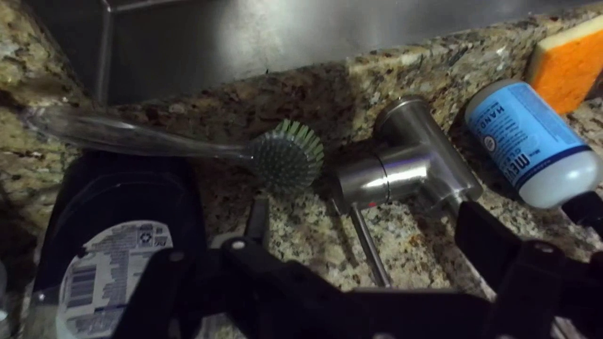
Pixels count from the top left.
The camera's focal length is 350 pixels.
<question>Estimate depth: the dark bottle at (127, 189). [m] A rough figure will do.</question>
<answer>Approx. 0.25 m.</answer>
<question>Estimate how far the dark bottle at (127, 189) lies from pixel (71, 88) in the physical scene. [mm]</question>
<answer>Approx. 76 mm.</answer>
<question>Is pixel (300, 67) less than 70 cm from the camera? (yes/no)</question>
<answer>Yes.</answer>
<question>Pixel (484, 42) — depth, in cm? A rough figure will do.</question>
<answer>Approx. 30 cm.</answer>
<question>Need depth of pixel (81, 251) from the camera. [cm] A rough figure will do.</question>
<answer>Approx. 22 cm.</answer>
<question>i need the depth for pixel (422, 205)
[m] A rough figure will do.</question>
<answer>Approx. 0.30 m.</answer>
